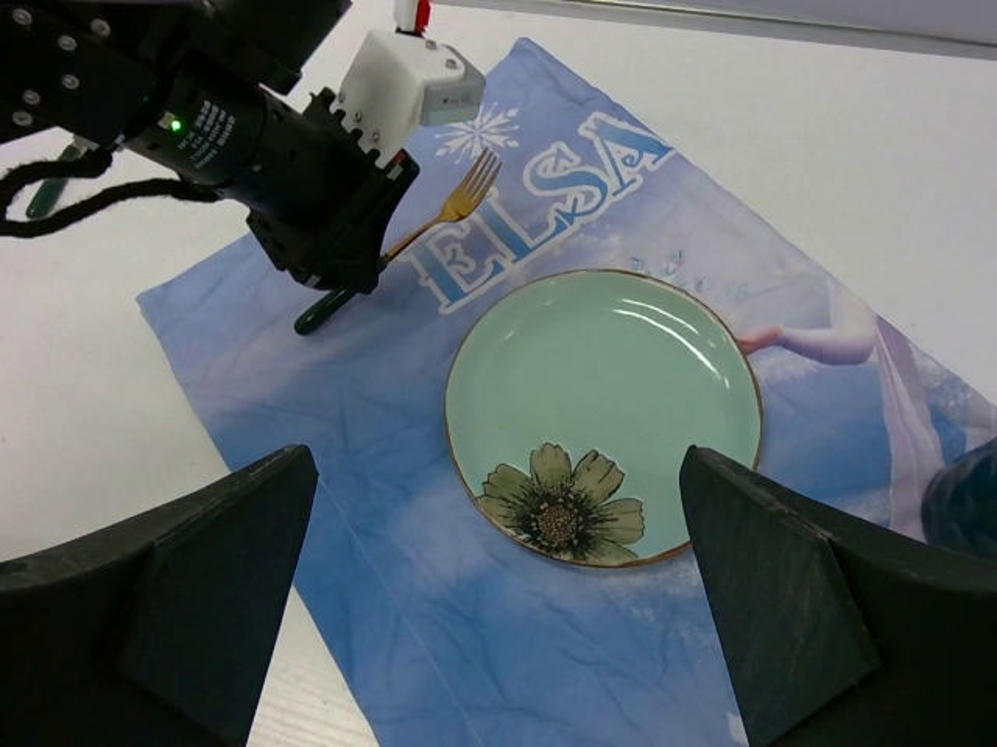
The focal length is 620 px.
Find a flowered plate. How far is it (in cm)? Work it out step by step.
Pixel: (594, 374)
Endpoints: (500, 527), (695, 300)
Span in pixels = sqrt((695 - 500)^2 + (527 - 300)^2) = 299 px
Physical span: about 19.5 cm
Depth = focal length * physical span / span in pixels = 620 * 19.5 / 299 = 40.4 cm
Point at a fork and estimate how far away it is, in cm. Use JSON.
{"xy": [465, 198], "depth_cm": 47.5}
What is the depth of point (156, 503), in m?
0.418
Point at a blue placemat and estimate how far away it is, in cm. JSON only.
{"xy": [465, 638], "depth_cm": 35.7}
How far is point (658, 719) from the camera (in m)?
0.329
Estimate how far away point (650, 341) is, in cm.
41.5
